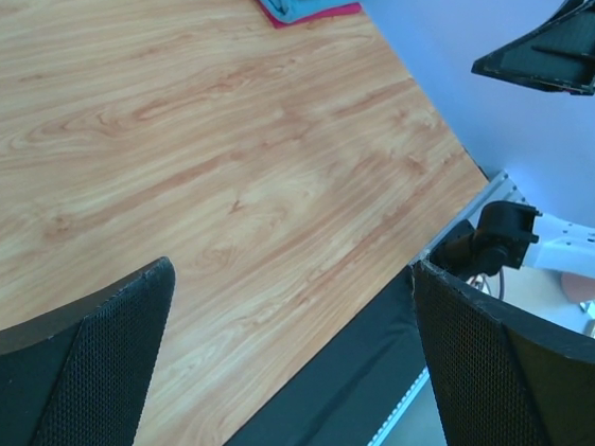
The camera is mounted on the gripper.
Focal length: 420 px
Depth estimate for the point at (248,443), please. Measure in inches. 17
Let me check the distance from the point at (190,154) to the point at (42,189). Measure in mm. 168
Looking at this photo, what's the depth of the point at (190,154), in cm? 51
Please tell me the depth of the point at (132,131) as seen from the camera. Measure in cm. 49
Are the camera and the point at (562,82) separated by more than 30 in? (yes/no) no
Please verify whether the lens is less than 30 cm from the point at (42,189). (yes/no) no
